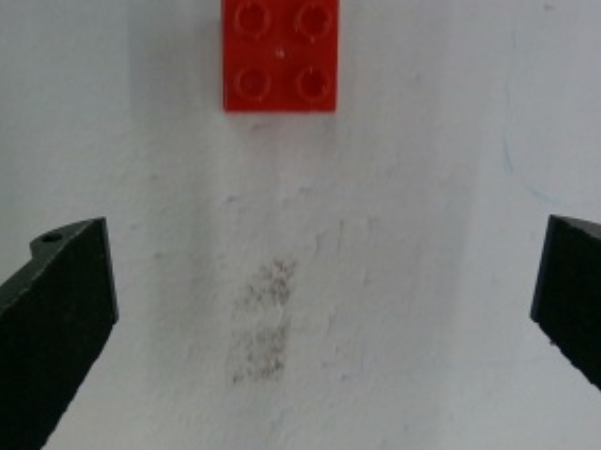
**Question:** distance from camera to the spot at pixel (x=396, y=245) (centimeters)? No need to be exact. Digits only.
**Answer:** 19

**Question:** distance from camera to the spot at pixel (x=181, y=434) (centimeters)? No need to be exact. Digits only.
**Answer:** 19

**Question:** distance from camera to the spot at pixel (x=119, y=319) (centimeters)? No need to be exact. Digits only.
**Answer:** 17

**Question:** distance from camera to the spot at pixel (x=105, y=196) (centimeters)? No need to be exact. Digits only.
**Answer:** 16

